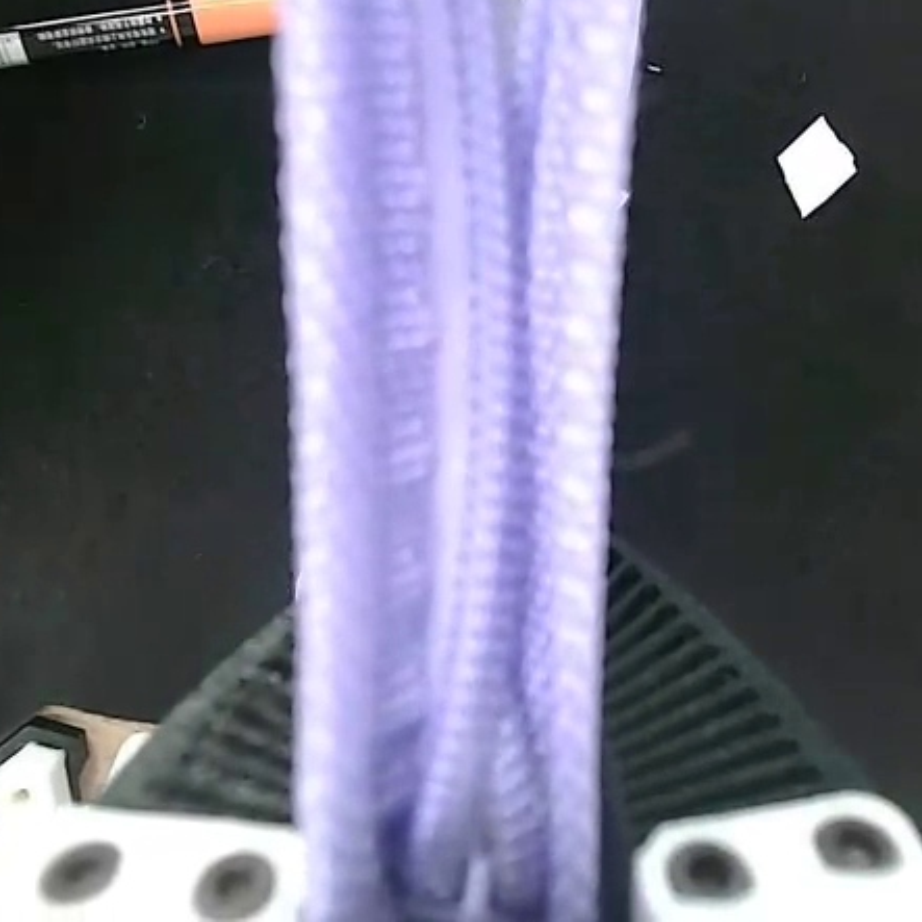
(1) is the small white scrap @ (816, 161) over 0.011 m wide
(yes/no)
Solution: yes
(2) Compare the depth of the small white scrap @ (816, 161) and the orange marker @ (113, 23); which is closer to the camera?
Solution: orange marker
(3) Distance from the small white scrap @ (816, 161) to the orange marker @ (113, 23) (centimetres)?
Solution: 20
